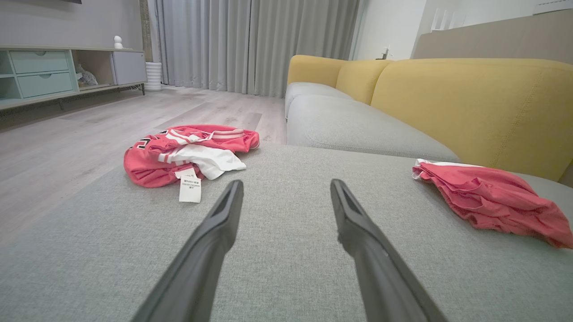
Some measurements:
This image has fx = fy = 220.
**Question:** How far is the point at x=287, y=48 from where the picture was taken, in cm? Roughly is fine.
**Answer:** About 342 centimeters

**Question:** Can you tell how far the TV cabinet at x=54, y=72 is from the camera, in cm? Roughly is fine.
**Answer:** About 149 centimeters

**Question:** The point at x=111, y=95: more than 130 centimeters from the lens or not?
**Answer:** Yep

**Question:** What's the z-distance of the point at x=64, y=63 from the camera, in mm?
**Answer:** About 1559 millimeters

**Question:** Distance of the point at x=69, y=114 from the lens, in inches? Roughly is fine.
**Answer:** About 67 inches

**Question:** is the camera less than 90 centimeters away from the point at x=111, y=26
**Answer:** Nope

